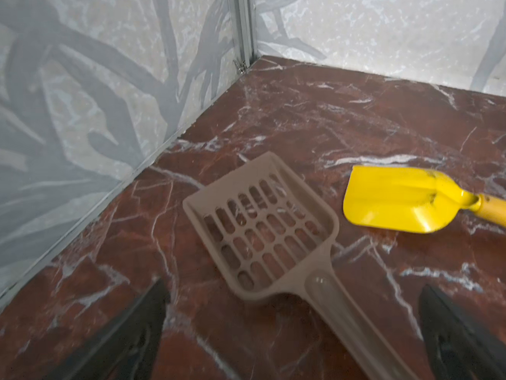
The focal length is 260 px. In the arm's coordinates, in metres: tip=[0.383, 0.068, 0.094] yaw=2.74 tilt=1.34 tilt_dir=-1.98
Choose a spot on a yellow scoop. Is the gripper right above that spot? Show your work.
Yellow scoop: at (414, 200)
Where the gripper would land: (289, 368)
Offset right in the image ~ 0.100 m
Offset up in the image ~ 0.094 m
Image right, in the arm's axes = (cos(yaw), sin(yaw)) = (cos(2.74), sin(2.74)) = (-0.920, 0.391)
Image up, in the arm's axes = (-sin(yaw), cos(yaw)) = (-0.391, -0.920)
Move = offset right * image right + offset up * image up = 0.100 * (-0.920, 0.391) + 0.094 * (-0.391, -0.920) = (-0.129, -0.047) m
Target = tip + move = (0.383, 0.068) + (-0.129, -0.047) = (0.254, 0.021) m
Length of the move = sqrt((-0.129)**2 + (-0.047)**2) = 0.137 m
Lined up (within 0.02 m)? 0.137 >= 0.02, so no
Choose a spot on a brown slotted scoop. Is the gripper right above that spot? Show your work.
Brown slotted scoop: at (266, 227)
Where the gripper would land: (289, 368)
Offset right in the image ~ -0.018 m
Offset up in the image ~ 0.087 m
Image right, in the arm's axes = (cos(yaw), sin(yaw)) = (cos(2.74), sin(2.74)) = (-0.920, 0.391)
Image up, in the arm's axes = (-sin(yaw), cos(yaw)) = (-0.391, -0.920)
Move = offset right * image right + offset up * image up = -0.018 * (-0.920, 0.391) + 0.087 * (-0.391, -0.920) = (-0.017, -0.087) m
Target = tip + move = (0.383, 0.068) + (-0.017, -0.087) = (0.366, -0.019) m
Length of the move = sqrt((-0.017)**2 + (-0.087)**2) = 0.089 m
Lined up (within 0.02 m)? 0.089 >= 0.02, so no
